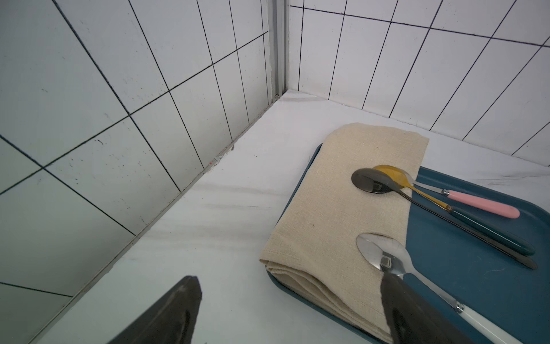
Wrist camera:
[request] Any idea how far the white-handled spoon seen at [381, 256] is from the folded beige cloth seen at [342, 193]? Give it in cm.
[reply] 7.8 centimetres
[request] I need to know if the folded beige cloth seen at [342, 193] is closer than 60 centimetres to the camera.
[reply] yes
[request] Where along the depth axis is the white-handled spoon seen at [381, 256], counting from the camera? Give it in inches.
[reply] 8.0 inches
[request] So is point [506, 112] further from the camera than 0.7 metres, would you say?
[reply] no
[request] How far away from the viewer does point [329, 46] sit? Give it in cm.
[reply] 40.0 centimetres
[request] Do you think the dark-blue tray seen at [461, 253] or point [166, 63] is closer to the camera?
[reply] the dark-blue tray seen at [461, 253]
